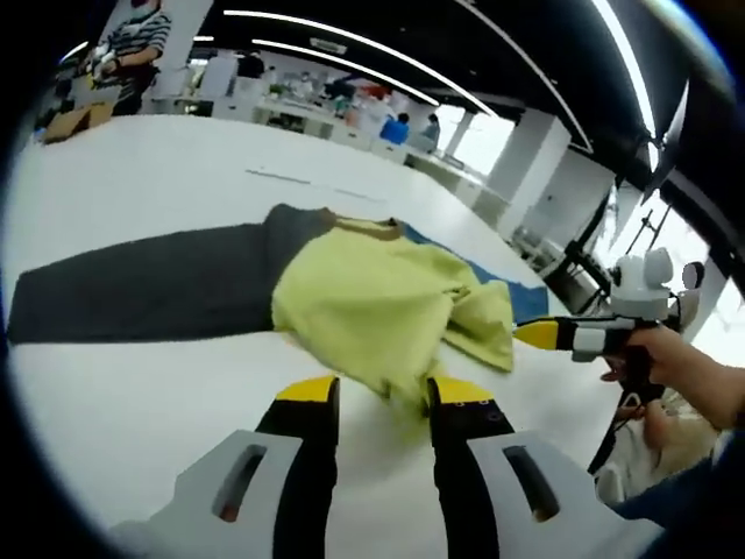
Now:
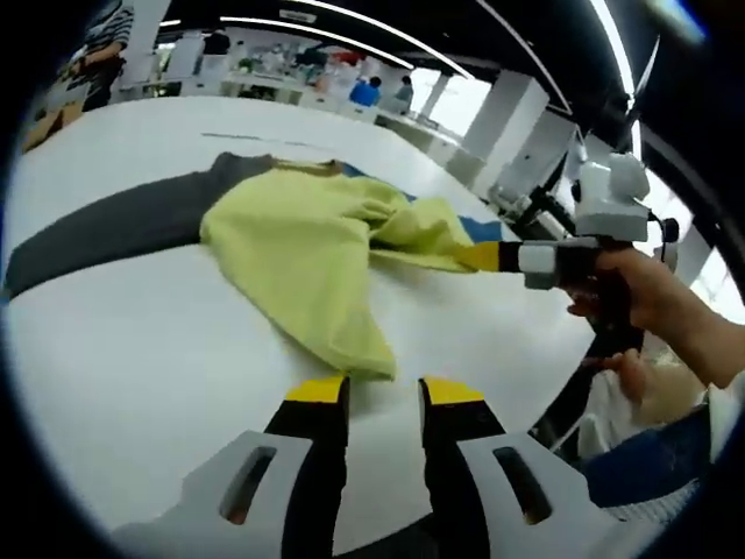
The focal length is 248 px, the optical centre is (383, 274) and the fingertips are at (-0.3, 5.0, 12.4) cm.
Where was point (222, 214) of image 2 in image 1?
[296, 290]
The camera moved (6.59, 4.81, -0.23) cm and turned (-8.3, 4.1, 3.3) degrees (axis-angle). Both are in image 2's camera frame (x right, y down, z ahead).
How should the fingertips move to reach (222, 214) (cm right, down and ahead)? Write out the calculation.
In image 1: (296, 290)
Lens distortion: too large to triangulate
Depth by eye ≈ 18.6 cm
Right of the camera ≈ -14.5 cm
Down from the camera ≈ -5.4 cm
From the fingertips = (right, down, depth) - fingertips = (-14.5, -5.4, 18.6) - (-0.3, 5.0, 12.4) = (-14.2, -10.4, 6.2) cm
Between the fingers? no
